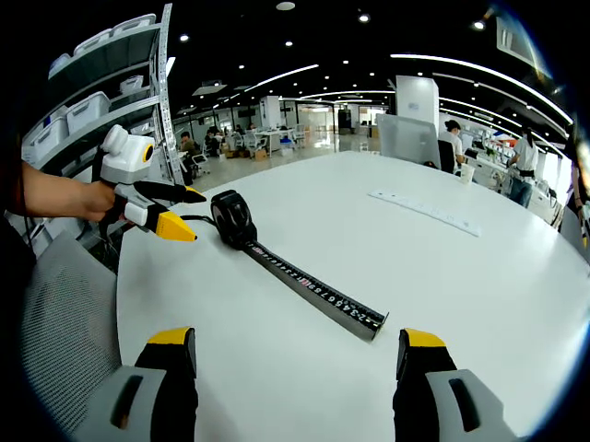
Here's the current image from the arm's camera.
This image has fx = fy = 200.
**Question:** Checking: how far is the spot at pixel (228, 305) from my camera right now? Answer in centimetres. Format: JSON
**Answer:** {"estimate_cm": 21.2}

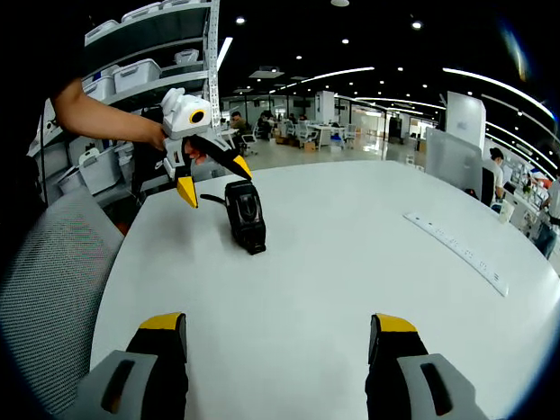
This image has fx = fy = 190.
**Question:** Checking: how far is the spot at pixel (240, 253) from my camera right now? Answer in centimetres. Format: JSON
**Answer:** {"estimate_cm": 26.4}

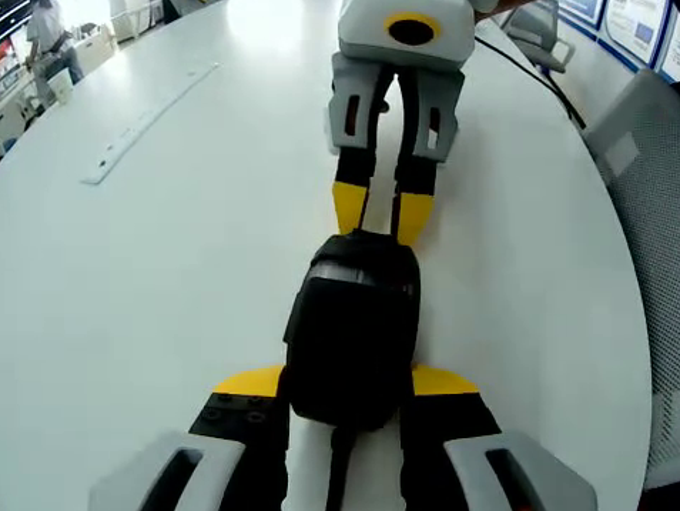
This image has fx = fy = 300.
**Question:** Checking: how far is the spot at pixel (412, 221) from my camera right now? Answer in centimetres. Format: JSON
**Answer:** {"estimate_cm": 18.6}

